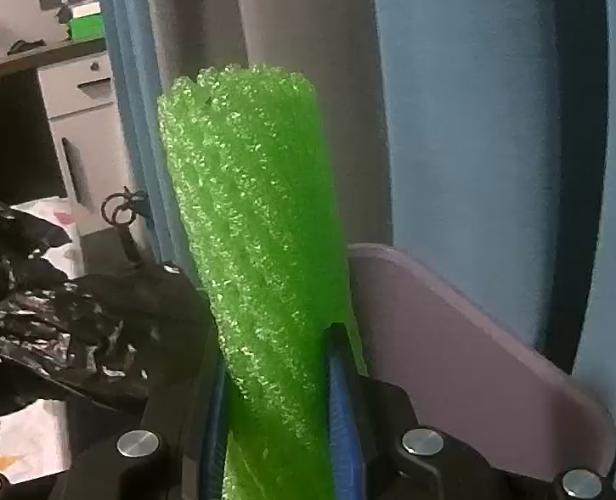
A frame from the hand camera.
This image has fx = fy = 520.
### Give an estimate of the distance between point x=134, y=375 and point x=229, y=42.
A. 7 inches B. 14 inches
B

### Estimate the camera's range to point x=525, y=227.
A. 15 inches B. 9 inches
B

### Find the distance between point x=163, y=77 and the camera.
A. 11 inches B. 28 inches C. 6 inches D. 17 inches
D

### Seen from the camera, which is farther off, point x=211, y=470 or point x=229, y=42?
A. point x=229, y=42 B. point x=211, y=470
A

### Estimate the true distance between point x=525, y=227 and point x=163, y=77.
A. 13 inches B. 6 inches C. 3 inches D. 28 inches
A

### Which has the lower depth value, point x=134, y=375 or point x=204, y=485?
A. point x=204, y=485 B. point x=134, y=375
A

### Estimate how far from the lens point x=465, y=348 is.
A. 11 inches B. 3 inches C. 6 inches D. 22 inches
A

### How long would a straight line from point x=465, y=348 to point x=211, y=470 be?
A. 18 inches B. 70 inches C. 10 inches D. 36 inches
C

